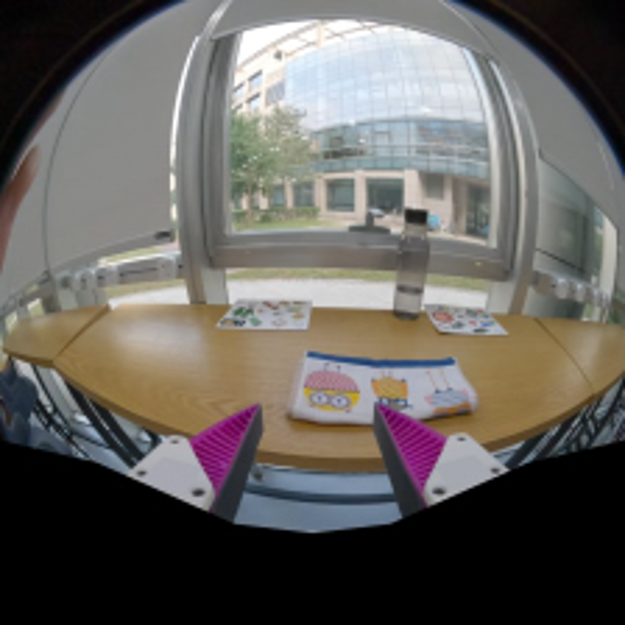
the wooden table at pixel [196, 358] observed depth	0.42 meters.
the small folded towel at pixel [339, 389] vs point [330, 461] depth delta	0.09 meters.
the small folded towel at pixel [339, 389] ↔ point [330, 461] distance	0.11 meters.
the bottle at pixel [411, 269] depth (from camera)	0.49 meters.
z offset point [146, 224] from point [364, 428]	0.31 meters.
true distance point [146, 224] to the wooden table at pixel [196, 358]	0.50 meters.
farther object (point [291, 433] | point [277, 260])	Point [277, 260].
